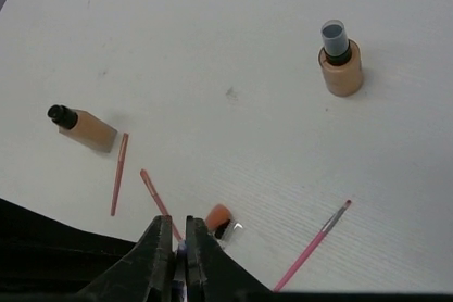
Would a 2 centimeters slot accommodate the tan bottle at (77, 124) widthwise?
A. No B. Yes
A. No
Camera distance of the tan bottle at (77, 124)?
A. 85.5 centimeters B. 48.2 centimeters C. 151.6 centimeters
B. 48.2 centimeters
